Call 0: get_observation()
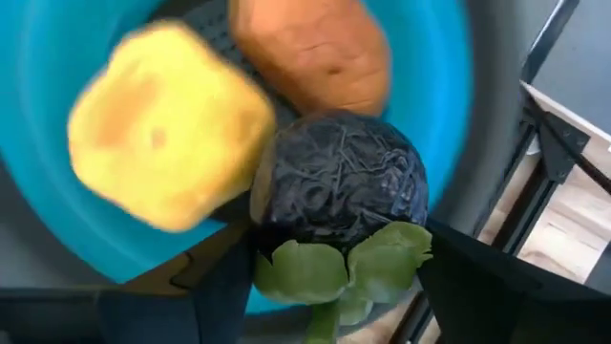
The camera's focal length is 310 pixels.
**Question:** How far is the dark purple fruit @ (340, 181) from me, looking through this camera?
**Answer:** 0.086 m

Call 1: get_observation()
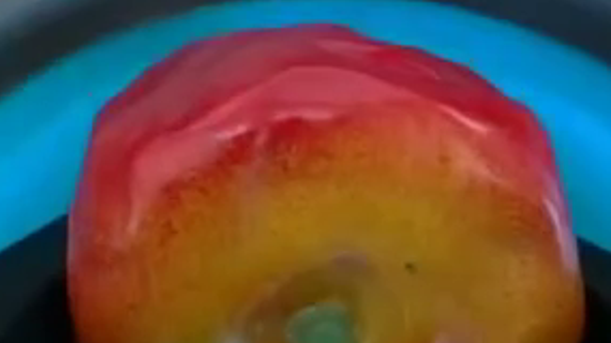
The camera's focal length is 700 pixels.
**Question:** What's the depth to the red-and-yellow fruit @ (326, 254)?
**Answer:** 0.072 m

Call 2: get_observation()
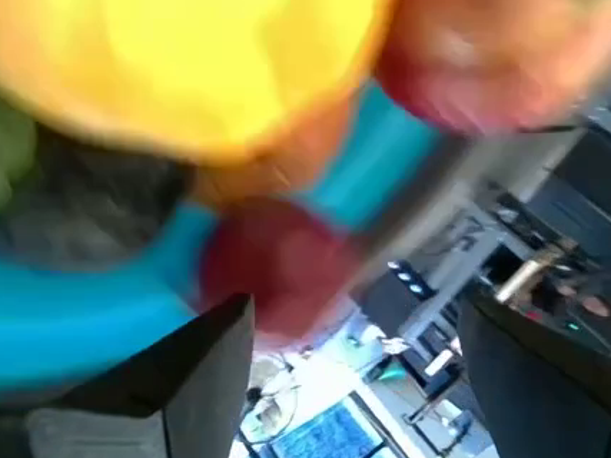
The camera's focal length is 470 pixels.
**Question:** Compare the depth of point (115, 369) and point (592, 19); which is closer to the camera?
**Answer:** Point (115, 369)

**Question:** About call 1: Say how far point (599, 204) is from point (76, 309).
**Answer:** 0.093 m

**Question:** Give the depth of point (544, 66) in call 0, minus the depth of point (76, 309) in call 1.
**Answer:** 0.262 m

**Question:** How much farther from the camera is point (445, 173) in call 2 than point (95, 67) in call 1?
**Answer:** 0.050 m

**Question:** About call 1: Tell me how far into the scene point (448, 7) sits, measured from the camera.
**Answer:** 0.119 m

